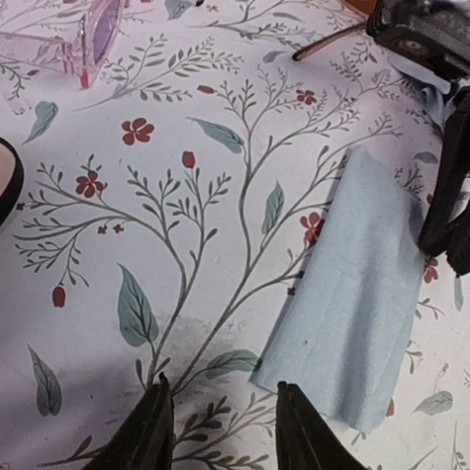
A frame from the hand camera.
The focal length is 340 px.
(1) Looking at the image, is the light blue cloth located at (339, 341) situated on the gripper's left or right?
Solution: right
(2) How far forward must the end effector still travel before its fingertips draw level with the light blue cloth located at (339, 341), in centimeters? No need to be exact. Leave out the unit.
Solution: 4
